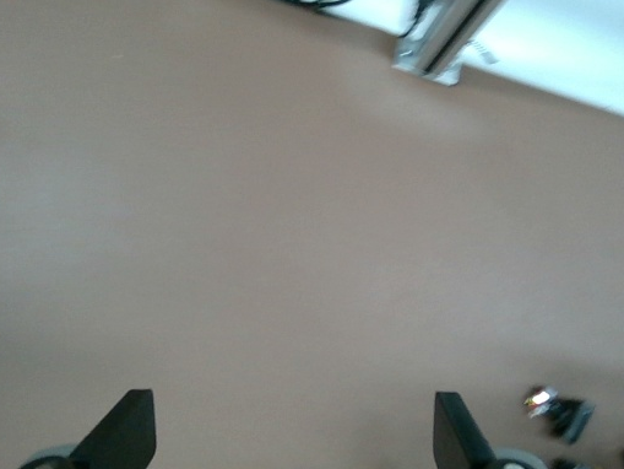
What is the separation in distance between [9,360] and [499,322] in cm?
54.7

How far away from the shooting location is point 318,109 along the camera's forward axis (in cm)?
57.0

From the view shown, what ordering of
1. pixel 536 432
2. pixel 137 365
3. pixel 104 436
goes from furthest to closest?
pixel 536 432, pixel 137 365, pixel 104 436

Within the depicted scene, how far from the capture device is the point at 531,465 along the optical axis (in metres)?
0.10

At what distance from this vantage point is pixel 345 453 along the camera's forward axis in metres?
0.53

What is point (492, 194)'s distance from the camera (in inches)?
23.03

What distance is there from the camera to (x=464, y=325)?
56.1cm

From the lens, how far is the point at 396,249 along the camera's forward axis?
562 mm

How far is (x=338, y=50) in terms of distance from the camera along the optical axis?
1.906 feet

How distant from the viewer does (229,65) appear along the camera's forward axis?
22.15 inches

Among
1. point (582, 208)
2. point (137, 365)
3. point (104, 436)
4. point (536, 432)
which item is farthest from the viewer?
point (582, 208)

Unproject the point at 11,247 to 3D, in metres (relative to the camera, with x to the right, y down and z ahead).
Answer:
(-0.320, 0.014, 0.511)

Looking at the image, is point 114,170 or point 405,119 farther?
point 405,119

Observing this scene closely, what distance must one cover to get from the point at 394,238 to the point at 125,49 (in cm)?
38.0

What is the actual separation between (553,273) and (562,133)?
18.3cm

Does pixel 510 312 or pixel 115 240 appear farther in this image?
pixel 510 312

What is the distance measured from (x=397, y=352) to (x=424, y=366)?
3.6cm

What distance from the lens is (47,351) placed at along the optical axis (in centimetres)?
50.3

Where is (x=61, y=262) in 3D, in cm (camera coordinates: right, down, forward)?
(-26.9, 3.0, 51.5)

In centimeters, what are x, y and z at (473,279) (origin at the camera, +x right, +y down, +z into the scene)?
(19.6, 5.4, 57.0)

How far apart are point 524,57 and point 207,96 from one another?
41.4 cm

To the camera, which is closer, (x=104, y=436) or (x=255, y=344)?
(x=104, y=436)

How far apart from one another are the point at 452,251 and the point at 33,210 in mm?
476
